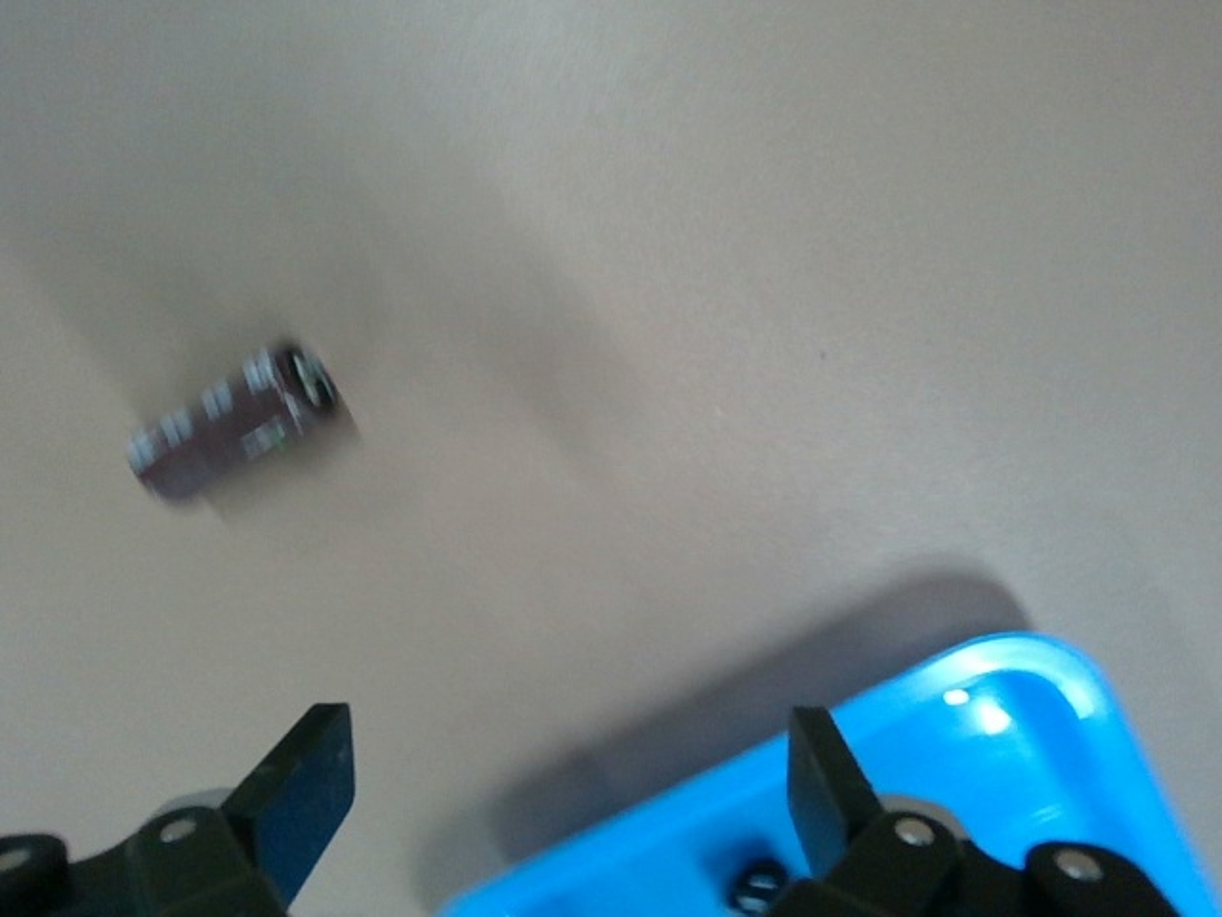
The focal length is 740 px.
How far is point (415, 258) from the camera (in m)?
0.245
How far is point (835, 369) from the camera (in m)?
0.252
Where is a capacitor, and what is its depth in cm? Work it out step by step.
Position in the image: (281, 396)
Edge pixels: (143, 484), (322, 367)
Span in pixels = sqrt((322 - 143)^2 + (484 - 367)^2) = 214 px
Actual span: about 6.8 cm
Depth = focal length * actual span / span in pixels = 740 * 6.8 / 214 = 23.5 cm
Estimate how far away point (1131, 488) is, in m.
0.260
